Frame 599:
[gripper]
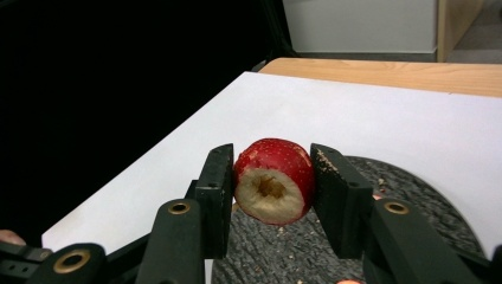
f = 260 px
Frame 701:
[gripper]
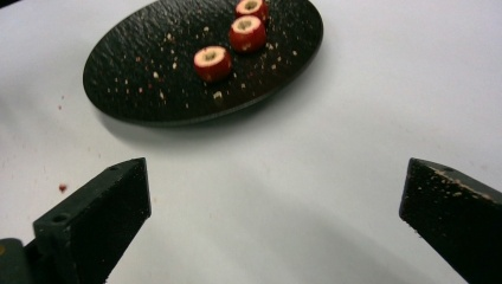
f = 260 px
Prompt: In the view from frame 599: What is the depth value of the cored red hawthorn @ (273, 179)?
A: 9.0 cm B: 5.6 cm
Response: A

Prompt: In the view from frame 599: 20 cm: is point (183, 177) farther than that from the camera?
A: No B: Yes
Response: B

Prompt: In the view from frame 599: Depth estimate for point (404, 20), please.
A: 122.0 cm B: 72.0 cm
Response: A

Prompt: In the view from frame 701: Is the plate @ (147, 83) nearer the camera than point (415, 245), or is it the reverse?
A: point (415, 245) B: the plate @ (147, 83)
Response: A

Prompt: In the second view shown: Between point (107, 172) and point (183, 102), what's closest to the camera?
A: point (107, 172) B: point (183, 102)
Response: A

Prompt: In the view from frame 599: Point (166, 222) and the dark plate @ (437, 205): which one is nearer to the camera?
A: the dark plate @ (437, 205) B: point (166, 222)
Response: B

